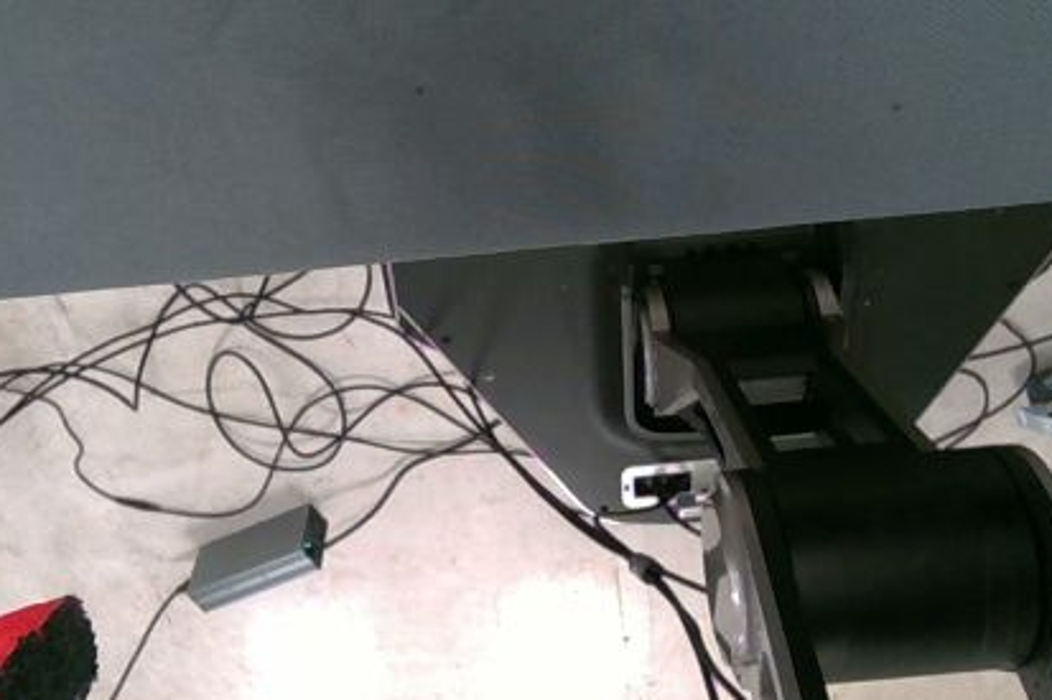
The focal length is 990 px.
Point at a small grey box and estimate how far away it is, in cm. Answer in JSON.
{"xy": [235, 566], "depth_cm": 143.1}
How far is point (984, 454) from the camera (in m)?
0.534
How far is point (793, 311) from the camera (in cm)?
84.6
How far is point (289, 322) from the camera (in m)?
1.259
